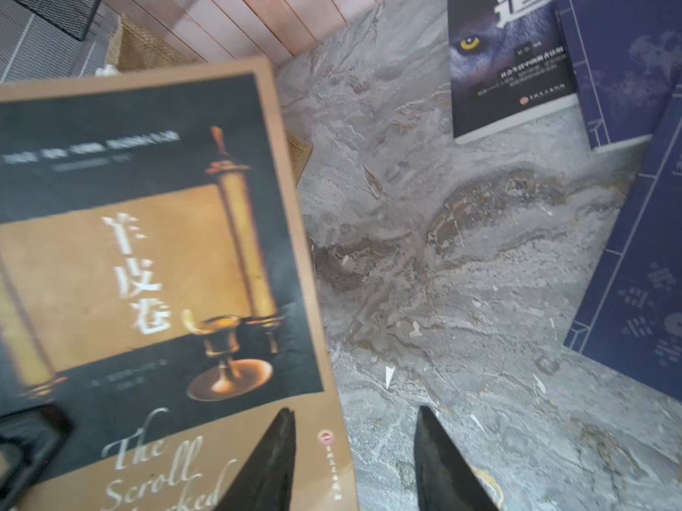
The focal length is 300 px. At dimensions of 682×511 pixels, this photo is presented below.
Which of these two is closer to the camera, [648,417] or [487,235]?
[648,417]

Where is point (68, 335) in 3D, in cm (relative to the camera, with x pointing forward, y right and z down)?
(13.1, -11.2, 3.1)

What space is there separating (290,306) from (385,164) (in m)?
0.263

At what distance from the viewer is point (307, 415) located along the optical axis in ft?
0.498

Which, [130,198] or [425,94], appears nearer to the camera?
[130,198]

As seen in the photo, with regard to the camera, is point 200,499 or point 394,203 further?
point 394,203

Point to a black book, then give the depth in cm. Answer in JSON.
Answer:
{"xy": [511, 61], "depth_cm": 27.2}

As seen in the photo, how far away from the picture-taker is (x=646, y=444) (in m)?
0.169

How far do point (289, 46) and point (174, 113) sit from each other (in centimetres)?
55.9

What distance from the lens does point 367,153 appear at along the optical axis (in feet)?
1.270

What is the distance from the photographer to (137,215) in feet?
0.425

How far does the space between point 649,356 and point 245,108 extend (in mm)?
258

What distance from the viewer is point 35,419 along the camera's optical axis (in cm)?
13.2

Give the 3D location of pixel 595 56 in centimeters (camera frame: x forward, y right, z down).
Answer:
(21.7, 19.5, -14.2)

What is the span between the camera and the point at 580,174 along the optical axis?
8.87 inches

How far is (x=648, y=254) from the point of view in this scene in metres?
0.179

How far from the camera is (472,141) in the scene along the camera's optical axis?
294 millimetres

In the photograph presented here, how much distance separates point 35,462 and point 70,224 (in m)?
0.095
